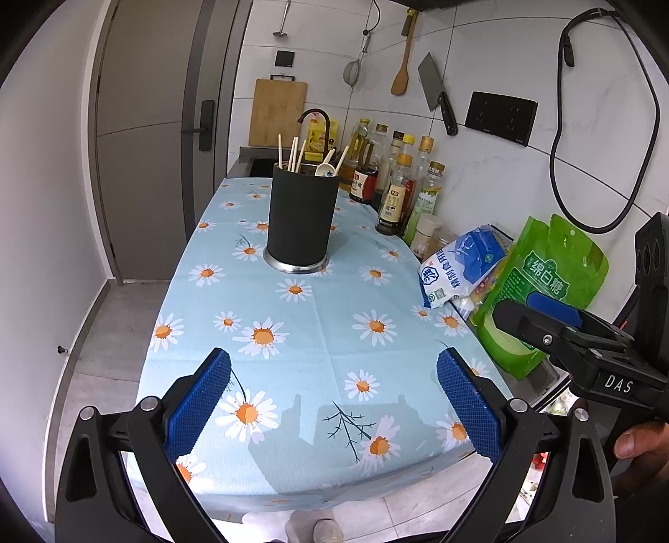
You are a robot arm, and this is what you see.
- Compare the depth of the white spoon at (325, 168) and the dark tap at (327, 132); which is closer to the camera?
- the white spoon
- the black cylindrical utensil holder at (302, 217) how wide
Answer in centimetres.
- about 10.0 centimeters
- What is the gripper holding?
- The gripper isn't holding anything.
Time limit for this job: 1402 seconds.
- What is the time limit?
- 1402 seconds
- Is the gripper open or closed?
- The gripper is open.
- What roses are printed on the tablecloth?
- They're daisies, not roses.
